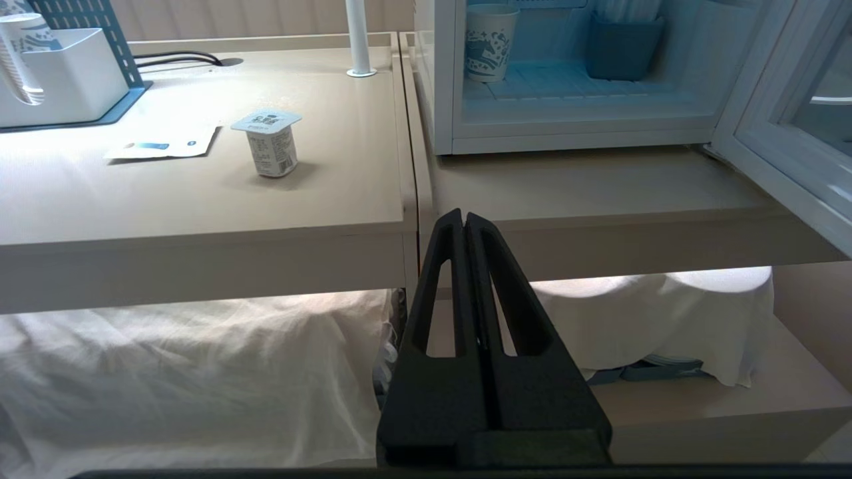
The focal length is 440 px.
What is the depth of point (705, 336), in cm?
77.5
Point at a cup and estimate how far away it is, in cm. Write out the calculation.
Pixel: (269, 140)
Opposite edges: (258, 110), (293, 169)
Apparent size = √((293 − 258)² + (169 − 110)²) = 69 px
Physical size ≈ 7.8 cm
Depth = focal length × physical size / apparent size = 440 × 7.8 / 69 = 49.7 cm
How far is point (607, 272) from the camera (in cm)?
52.3
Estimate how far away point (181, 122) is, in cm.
65.9
